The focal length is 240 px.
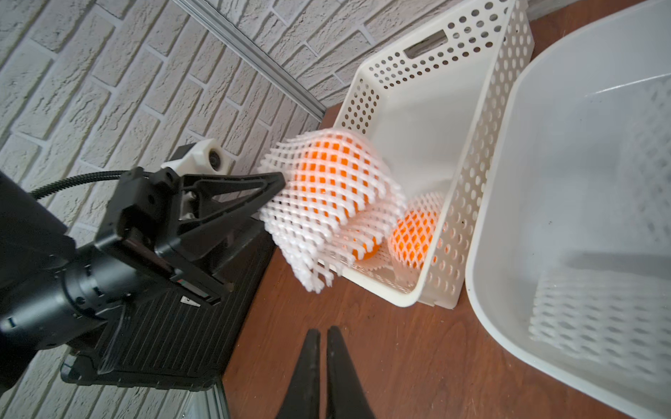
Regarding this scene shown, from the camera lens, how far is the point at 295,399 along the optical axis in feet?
0.204

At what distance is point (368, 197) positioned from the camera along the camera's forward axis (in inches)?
6.50

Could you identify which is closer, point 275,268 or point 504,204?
point 504,204

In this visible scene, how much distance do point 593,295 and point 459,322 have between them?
10.7 cm

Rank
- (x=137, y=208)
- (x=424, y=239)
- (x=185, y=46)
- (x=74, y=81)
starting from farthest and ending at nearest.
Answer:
(x=185, y=46), (x=74, y=81), (x=424, y=239), (x=137, y=208)

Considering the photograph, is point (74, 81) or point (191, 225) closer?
point (191, 225)

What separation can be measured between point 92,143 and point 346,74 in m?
0.561

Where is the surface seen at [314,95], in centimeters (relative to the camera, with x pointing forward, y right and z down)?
(70.8, -6.5, -31.7)

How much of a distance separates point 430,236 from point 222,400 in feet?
1.808

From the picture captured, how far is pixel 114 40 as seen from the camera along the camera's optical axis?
1.527 ft

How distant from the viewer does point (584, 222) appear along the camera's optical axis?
19.8cm

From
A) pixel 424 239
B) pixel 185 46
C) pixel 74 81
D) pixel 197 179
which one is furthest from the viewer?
pixel 185 46

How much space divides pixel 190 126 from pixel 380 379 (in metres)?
0.609

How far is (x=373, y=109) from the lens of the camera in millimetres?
460

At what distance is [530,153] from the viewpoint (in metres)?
0.228

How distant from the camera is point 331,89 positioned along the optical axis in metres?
0.649

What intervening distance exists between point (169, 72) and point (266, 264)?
1.540 ft

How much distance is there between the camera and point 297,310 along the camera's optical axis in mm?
432

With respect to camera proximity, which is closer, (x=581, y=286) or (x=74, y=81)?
(x=581, y=286)

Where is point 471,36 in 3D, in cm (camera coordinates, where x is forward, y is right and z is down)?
(31.4, 17.5, -20.8)

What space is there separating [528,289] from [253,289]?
20.09 inches

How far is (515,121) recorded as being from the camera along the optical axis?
0.703 feet

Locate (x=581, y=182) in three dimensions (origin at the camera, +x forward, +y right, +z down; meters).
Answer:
(0.208, 0.203, -0.021)
